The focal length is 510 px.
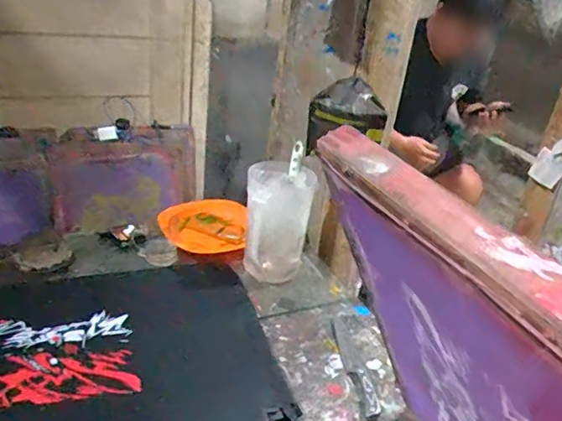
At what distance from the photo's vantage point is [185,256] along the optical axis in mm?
1114

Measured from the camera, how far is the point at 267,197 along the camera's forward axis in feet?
3.259

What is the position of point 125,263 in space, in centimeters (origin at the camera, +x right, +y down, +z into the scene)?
(-33.3, 11.4, 108.9)

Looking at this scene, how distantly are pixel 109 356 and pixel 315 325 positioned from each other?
375 millimetres

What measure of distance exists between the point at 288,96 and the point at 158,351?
2.656 ft

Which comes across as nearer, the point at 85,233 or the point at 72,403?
the point at 72,403

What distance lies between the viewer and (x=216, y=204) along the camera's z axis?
1.281 meters

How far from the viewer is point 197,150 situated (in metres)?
2.199

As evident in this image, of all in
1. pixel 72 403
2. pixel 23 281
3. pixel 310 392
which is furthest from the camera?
pixel 23 281

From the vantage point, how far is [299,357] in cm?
87.5

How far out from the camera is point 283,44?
1346 mm

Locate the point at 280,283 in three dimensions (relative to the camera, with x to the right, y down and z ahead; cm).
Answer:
(-0.1, 15.6, 108.4)

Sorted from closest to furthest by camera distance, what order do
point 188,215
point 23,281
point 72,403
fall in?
1. point 72,403
2. point 23,281
3. point 188,215

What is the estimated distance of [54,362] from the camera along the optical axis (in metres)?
0.762

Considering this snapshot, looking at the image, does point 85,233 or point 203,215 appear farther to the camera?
point 203,215

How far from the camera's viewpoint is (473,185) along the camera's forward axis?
2111 millimetres

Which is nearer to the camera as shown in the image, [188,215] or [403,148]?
[188,215]

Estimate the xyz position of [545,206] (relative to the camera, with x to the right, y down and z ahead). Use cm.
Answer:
(35.1, -0.5, 67.6)

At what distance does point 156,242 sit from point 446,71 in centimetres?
177.7

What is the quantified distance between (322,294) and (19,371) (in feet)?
1.848

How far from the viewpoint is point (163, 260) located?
111.2cm

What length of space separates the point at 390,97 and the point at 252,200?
0.356m

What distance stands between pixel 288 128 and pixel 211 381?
2.837 feet
